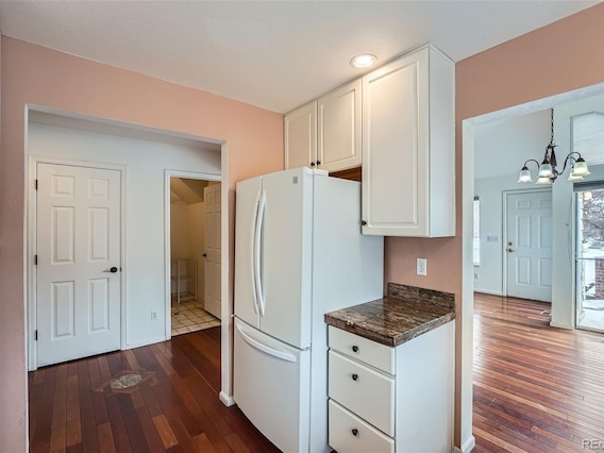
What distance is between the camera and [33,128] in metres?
2.98

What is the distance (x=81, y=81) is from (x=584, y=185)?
5.65 m

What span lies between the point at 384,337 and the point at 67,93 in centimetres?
227

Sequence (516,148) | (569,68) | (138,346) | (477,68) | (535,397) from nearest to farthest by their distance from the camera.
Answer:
(569,68), (477,68), (535,397), (138,346), (516,148)

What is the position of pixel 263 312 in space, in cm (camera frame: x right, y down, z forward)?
(-26, 57, 198)

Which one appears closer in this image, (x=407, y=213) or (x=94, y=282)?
(x=407, y=213)

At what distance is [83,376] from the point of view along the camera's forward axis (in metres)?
2.84

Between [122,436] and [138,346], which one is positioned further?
[138,346]

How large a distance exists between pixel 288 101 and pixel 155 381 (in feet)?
8.99

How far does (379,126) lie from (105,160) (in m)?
3.04

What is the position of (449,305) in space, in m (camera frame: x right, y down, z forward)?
(0.93, 0.50, 1.83)

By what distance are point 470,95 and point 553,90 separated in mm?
406

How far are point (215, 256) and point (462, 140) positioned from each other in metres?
3.79

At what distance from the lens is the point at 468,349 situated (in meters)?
1.84

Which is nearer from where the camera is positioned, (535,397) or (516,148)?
(535,397)

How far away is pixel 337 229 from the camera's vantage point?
189cm

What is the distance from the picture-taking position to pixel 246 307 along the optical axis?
2175mm

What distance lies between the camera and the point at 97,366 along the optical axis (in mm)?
3056

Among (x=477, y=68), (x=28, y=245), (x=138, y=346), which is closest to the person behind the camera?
(x=477, y=68)

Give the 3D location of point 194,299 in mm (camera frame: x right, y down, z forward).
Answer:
(-2058, 1396, 5741)

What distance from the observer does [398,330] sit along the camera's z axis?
1504mm

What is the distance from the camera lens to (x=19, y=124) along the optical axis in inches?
65.1

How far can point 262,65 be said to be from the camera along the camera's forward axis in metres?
1.89
